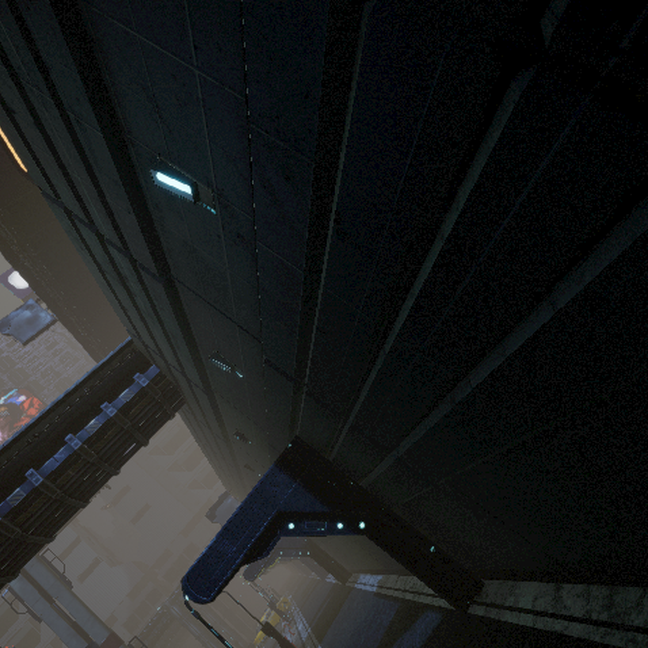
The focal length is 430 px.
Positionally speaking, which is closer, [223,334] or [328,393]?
[328,393]

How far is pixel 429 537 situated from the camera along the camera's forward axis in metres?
9.99

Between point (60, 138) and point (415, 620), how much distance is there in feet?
42.3

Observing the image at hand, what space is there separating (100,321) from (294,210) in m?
31.1

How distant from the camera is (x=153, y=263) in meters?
7.78

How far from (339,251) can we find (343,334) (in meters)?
1.37

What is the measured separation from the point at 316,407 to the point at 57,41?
605 cm

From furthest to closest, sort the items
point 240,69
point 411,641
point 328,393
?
point 411,641, point 328,393, point 240,69

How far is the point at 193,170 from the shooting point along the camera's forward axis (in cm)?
513

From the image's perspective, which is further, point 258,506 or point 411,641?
point 411,641

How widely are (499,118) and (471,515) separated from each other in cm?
684

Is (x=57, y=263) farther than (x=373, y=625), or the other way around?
(x=57, y=263)

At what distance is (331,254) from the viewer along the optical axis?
4177 millimetres

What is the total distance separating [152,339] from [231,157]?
951cm

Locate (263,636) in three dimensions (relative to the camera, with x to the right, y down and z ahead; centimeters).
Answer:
(-509, 2656, 3756)

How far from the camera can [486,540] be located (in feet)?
25.4

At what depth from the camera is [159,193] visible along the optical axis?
6.14m

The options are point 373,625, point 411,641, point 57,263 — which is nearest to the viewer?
point 411,641

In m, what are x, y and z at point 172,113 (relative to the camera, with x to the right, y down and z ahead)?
(-1.58, -2.21, 4.58)

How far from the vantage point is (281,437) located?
11.2 meters

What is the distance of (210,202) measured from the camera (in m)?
5.41

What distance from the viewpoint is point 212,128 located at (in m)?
4.34

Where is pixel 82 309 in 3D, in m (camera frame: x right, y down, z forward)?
(-15.72, -0.95, 28.86)
